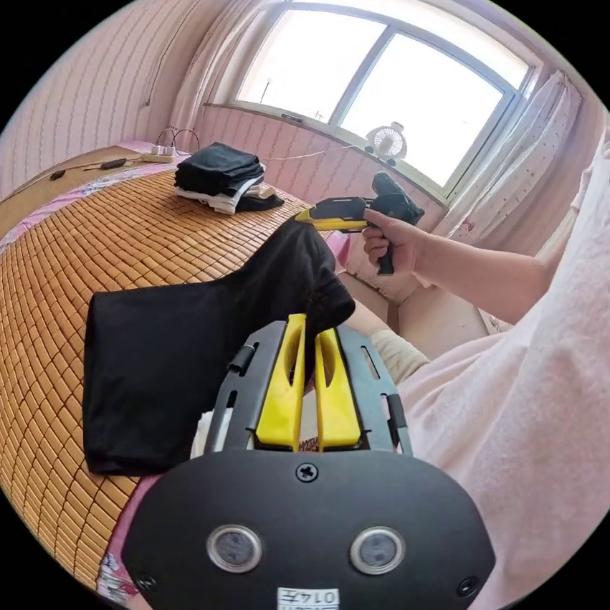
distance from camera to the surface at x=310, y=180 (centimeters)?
129.0 centimeters
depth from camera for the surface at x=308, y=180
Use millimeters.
1295 millimeters
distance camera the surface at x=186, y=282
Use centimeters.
34.9 centimeters
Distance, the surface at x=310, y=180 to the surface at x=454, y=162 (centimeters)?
106.6 centimeters
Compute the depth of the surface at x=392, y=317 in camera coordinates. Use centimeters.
150.7 centimeters
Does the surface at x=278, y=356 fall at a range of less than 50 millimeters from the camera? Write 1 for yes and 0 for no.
0
